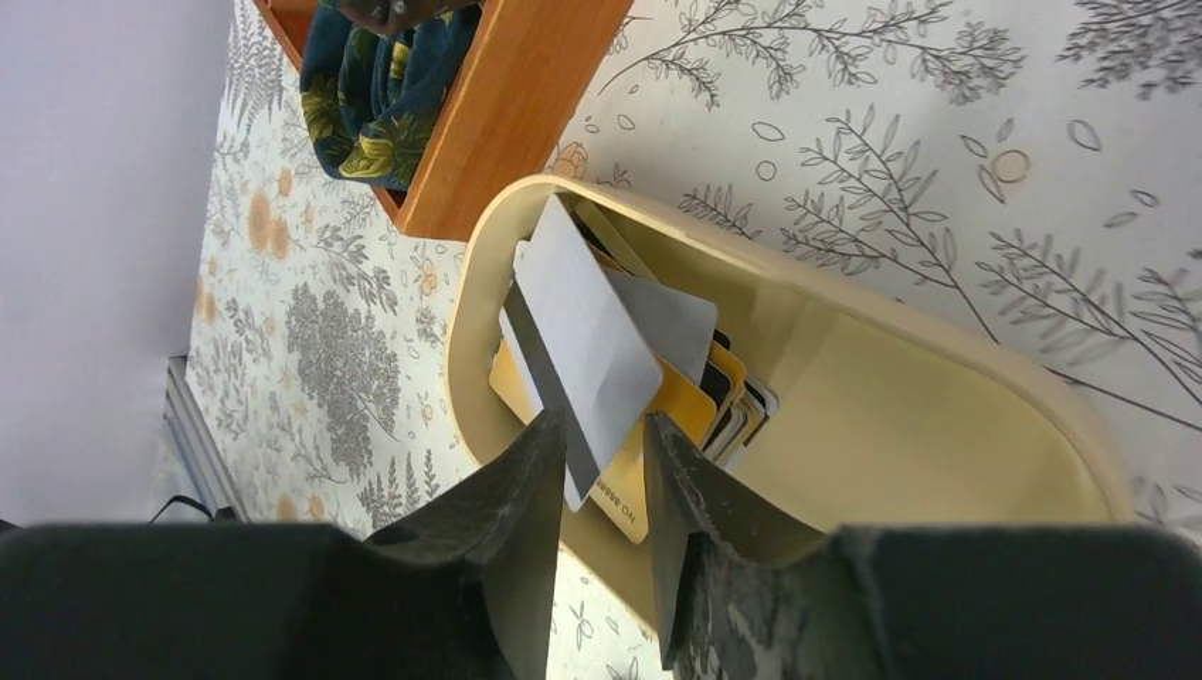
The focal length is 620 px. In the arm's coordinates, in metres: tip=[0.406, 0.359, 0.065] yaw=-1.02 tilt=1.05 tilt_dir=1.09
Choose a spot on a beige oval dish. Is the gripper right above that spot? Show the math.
Beige oval dish: pixel (924, 432)
Going straight down, the gripper lands at: (630, 417)
Gap right in the picture ≈ 0.058 m
Gap up in the picture ≈ -0.003 m
Picture right, in the arm's axes = (cos(yaw), sin(yaw)) = (cos(-1.02), sin(-1.02)) = (0.523, -0.852)
Picture up, in the arm's axes = (-sin(yaw), cos(yaw)) = (0.852, 0.523)
Move = gap right × picture right + gap up × picture up = 0.058 × (0.523, -0.852) + (-0.003) × (0.852, 0.523) = (0.028, -0.051) m
Target = tip + move = (0.406, 0.359) + (0.028, -0.051) = (0.434, 0.308) m
Length of the move = √(0.028² + (-0.051)²) = 0.058 m
Lined up (within 0.02 m)? 0.058 ≥ 0.02, so no
